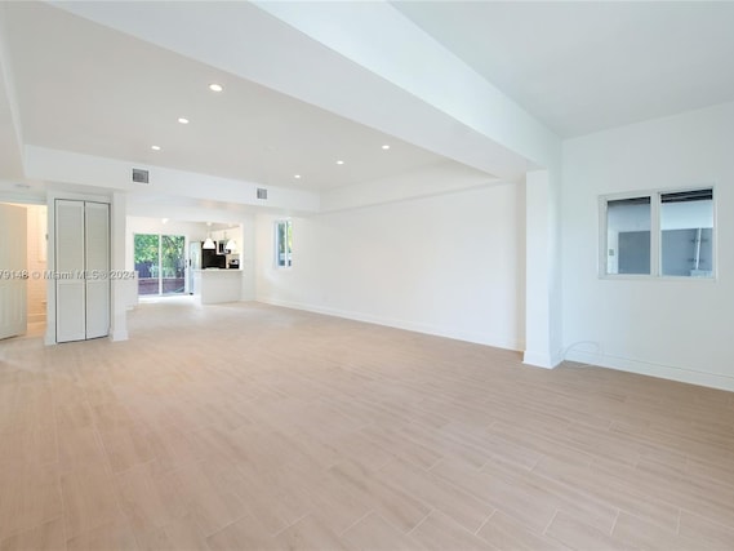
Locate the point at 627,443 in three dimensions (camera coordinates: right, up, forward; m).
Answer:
(1.86, -1.19, 2.39)

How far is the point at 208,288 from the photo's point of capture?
1012 cm

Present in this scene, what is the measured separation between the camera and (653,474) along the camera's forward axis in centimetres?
203

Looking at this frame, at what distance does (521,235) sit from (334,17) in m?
3.92

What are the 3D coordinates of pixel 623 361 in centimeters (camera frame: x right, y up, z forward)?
(305, -103, 399)

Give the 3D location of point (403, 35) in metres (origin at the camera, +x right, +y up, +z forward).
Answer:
(0.24, 1.58, 2.28)

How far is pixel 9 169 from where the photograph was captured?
4488 millimetres

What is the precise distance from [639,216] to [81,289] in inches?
318

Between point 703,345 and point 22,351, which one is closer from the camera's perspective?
point 703,345

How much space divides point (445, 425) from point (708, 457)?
1.72 metres

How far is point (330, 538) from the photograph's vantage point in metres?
1.60

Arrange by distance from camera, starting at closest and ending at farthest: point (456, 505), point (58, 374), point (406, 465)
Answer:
point (456, 505), point (406, 465), point (58, 374)

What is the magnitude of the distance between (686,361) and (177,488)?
478 cm

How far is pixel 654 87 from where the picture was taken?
3.04 m

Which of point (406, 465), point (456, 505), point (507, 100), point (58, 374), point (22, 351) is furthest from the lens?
point (22, 351)

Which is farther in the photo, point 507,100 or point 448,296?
point 448,296

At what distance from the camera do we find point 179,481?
204cm

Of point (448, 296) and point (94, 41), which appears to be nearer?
point (94, 41)

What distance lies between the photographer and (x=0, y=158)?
4.02 metres

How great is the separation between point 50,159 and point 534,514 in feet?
21.8

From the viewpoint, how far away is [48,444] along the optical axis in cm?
249

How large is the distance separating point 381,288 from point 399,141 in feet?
10.8

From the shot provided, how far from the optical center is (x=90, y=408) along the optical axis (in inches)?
121
